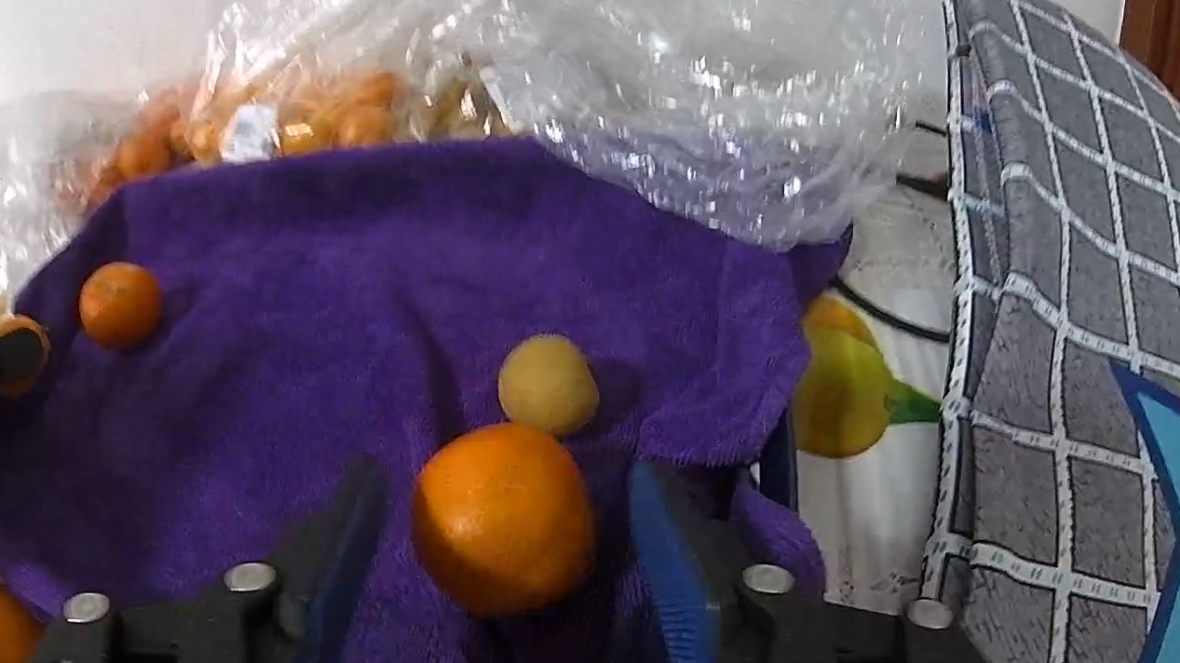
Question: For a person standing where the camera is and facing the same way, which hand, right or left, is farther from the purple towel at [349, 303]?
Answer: right

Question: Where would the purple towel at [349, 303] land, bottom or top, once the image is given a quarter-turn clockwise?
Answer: top

